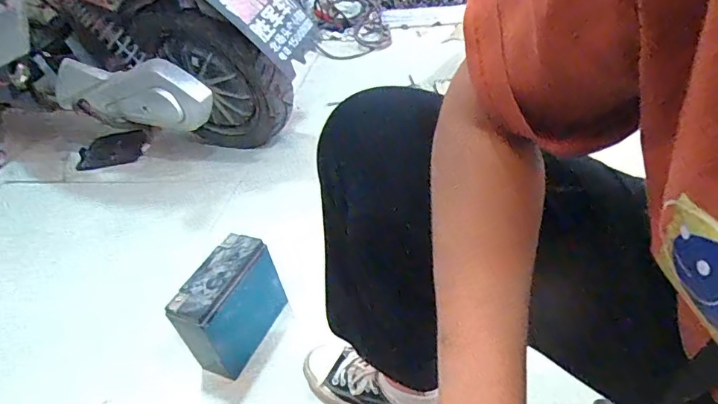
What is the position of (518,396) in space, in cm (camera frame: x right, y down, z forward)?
(9.9, 12.1, 29.6)

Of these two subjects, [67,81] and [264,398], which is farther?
[67,81]

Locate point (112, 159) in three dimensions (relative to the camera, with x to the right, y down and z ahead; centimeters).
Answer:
(-70.5, -12.0, 136.1)

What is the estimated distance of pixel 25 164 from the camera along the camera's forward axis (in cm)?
136.5

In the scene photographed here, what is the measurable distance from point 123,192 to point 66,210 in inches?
5.24

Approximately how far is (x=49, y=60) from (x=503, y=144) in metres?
1.229

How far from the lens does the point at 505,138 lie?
304mm

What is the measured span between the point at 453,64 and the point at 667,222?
4.850 feet

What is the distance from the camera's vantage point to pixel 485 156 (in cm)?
31.4

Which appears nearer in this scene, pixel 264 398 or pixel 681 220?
pixel 681 220

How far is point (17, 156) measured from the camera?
1.391 metres

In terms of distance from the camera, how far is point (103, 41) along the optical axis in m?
1.038

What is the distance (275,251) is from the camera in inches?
49.67

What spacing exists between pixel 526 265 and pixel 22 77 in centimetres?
118.9

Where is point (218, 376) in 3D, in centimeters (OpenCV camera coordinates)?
(-23.5, 29.2, 79.5)

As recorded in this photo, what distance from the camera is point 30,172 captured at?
4.372ft

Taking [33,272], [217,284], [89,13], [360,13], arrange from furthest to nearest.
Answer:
[360,13] → [33,272] → [89,13] → [217,284]

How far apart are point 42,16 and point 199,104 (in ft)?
1.194

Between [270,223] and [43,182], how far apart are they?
2.057 feet

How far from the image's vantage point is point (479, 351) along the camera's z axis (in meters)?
0.304

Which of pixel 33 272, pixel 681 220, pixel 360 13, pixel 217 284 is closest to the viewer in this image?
pixel 681 220

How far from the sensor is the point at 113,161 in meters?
1.366

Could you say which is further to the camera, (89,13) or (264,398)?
(89,13)
